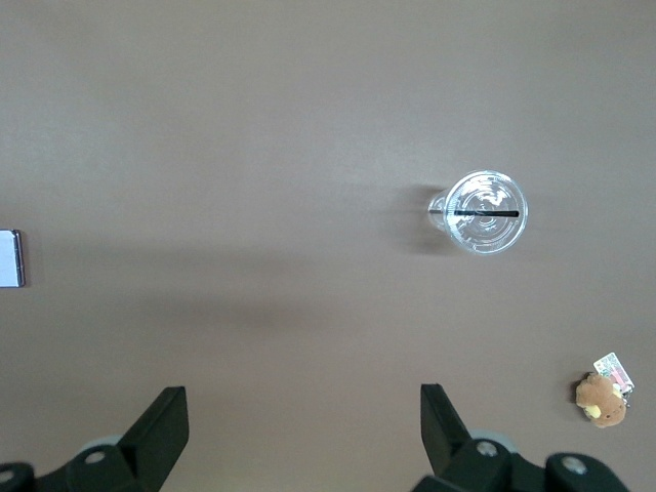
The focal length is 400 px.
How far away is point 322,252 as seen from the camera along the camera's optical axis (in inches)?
23.58

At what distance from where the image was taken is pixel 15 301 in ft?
1.979

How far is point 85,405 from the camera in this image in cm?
62.2

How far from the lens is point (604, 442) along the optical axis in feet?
2.087

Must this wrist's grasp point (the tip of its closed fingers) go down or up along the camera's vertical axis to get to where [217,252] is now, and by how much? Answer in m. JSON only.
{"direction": "up", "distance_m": 0.052}

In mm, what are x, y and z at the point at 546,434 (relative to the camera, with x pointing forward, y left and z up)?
(633, -349, -301)

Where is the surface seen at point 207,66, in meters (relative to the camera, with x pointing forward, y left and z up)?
(0.568, 0.177, 0.262)

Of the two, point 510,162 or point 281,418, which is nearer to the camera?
point 510,162

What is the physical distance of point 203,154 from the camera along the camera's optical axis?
582 millimetres

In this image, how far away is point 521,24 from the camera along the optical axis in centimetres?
56.5

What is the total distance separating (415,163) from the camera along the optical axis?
0.586 meters

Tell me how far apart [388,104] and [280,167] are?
0.183 meters

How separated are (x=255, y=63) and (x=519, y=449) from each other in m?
0.726

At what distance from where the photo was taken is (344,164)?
585 millimetres

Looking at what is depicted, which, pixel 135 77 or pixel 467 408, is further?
pixel 467 408

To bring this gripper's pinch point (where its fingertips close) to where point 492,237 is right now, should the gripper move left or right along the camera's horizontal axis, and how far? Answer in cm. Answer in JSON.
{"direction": "right", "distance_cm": 20.1}

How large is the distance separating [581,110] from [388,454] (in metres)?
0.605

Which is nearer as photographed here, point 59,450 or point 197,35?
point 197,35

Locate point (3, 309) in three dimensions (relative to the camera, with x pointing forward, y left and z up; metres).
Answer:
(0.604, 0.503, -0.094)

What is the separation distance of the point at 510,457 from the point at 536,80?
614 mm

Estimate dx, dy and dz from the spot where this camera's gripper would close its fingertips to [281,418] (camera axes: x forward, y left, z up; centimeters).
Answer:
(46.3, 6.7, -21.2)

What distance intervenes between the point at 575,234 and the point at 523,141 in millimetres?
162

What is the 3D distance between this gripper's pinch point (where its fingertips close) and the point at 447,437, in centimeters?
6.7

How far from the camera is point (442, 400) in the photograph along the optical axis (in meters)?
0.133

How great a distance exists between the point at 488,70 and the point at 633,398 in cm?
56.3
